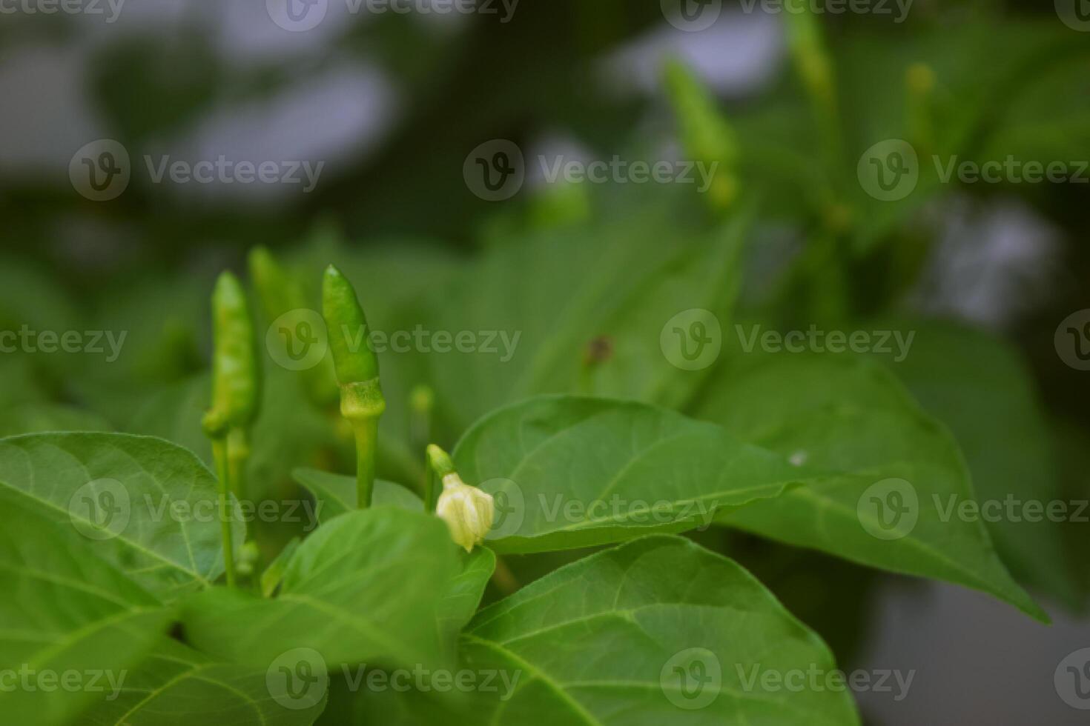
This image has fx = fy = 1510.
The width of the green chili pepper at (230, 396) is 0.7 cm.
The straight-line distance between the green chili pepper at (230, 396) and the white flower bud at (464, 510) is 4.1 cm.
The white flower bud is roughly 0.7 cm across.
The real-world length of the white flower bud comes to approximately 1.1 cm.
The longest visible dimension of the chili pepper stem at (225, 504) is 2.2 cm.
